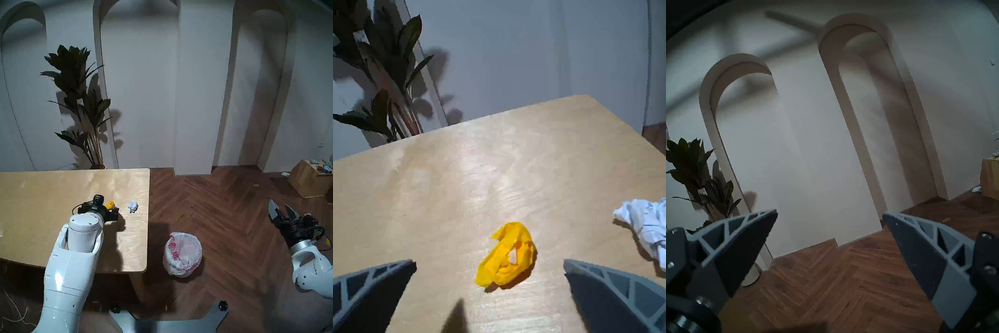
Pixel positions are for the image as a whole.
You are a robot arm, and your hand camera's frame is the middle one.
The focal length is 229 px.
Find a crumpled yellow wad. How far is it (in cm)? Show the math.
Pixel: (507, 256)
Opposite edges: (497, 286), (523, 224)
Size in pixels = √((523 − 497)² + (286 − 224)²) = 67 px
True size ≈ 4.5 cm
Distance from the camera = focal length × true size ÷ size in pixels = 229 × 4.5 ÷ 67 = 15.4 cm
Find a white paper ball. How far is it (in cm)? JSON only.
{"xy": [657, 230], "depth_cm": 12.9}
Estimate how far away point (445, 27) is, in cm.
119.7
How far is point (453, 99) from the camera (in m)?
1.465
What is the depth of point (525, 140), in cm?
30.4
